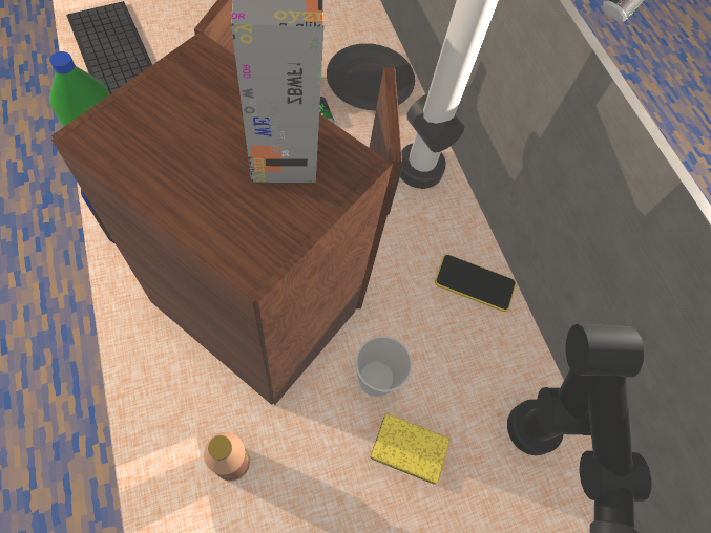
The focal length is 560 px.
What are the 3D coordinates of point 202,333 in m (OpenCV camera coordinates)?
(-0.237, 0.103, 0.880)

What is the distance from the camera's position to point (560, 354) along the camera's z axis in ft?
4.239

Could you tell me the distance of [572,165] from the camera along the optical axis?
1071 mm

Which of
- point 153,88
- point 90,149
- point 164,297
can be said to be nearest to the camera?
point 90,149

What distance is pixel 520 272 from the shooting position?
1373mm

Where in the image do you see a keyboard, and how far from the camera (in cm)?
(109, 44), 123.5 cm

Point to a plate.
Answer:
[364,75]

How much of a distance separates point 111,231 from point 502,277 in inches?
27.37

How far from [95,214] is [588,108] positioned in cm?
87.5

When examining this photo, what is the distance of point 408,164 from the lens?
1147 millimetres

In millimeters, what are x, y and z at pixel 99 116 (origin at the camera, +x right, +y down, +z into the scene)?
(-279, -163, 613)

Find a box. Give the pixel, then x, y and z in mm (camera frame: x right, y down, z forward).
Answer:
(279,67), at (-61, -160, 449)

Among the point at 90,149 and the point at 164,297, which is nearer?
the point at 90,149

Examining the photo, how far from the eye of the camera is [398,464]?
90.7 centimetres

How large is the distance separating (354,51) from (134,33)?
49.6cm

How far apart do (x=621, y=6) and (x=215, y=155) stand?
0.821 metres

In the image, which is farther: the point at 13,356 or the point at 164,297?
the point at 13,356

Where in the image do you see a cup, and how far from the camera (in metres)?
(382, 365), 0.994 metres

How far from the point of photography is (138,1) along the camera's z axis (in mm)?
1322

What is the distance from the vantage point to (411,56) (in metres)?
1.677

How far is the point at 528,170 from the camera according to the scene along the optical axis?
122.2 centimetres
